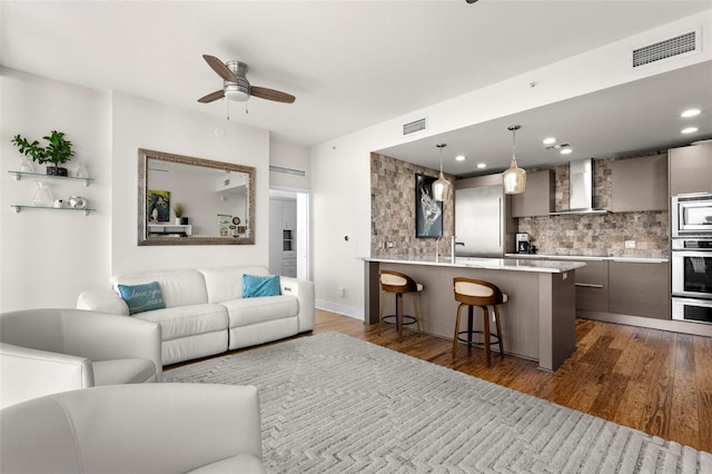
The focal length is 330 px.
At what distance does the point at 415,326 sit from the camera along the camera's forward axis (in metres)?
4.23

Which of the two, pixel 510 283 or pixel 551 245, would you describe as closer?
pixel 510 283

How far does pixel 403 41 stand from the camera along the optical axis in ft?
8.96

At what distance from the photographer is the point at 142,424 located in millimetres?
1000

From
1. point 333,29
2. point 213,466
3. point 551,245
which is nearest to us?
point 213,466

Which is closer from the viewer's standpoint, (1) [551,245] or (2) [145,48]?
(2) [145,48]

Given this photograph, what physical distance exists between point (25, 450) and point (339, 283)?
4.51 metres

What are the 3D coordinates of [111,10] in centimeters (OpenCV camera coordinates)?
(-178, -165, 237)

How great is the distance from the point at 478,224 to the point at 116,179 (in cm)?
562

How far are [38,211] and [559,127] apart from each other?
5651 mm

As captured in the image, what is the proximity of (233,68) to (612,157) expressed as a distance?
5579 millimetres

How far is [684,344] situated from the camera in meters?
3.66

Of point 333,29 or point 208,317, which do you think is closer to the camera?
point 333,29

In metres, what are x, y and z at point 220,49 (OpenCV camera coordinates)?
(-1.18, -1.63, 2.84)

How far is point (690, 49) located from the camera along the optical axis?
94.3 inches

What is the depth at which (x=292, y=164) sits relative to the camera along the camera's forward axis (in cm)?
554

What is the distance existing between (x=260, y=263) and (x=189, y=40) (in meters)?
2.91

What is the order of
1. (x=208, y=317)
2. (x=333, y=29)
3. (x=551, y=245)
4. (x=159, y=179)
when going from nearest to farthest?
(x=333, y=29) < (x=208, y=317) < (x=159, y=179) < (x=551, y=245)

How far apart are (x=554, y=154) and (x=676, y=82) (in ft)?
7.56

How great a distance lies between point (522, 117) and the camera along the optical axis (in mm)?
3418

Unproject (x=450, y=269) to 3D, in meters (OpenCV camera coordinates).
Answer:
(1.12, 0.39, 3.88)

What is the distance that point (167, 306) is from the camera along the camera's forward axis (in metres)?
3.51

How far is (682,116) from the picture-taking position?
342 cm
